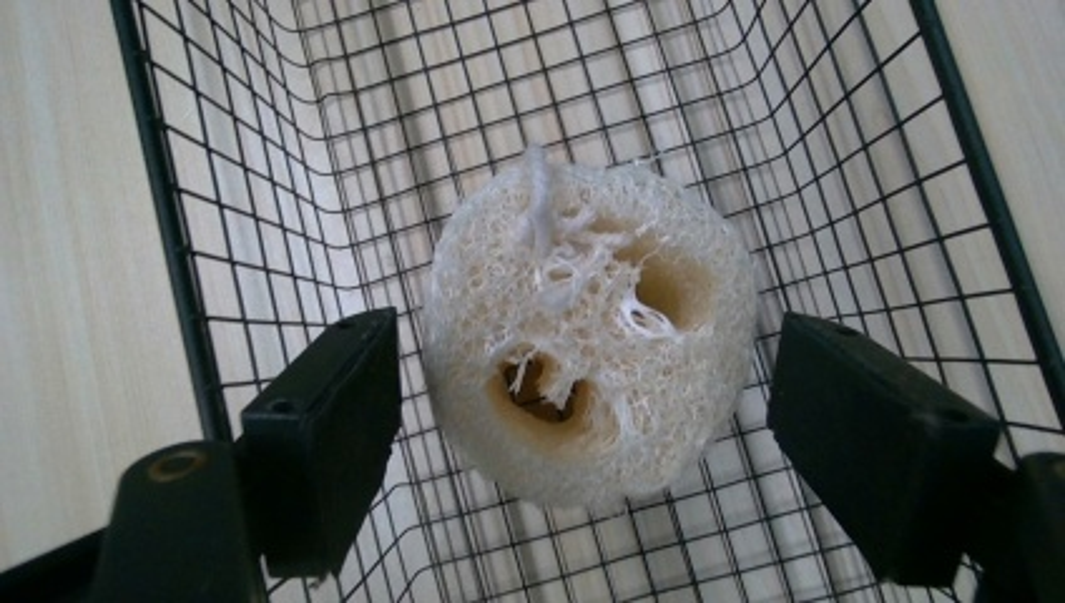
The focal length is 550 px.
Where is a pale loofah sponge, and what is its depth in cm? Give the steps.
Pixel: (589, 315)
Edge pixels: (556, 503), (615, 169)
Size in pixels = sqrt((615 - 556)^2 + (503 - 169)^2) = 339 px
Real size: about 5.8 cm
Distance = focal length * real size / size in pixels = 550 * 5.8 / 339 = 9.4 cm
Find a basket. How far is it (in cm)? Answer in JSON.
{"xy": [335, 114], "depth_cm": 18.6}
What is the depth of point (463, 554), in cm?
17.3
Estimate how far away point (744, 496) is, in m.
0.167
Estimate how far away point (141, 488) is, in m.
0.057
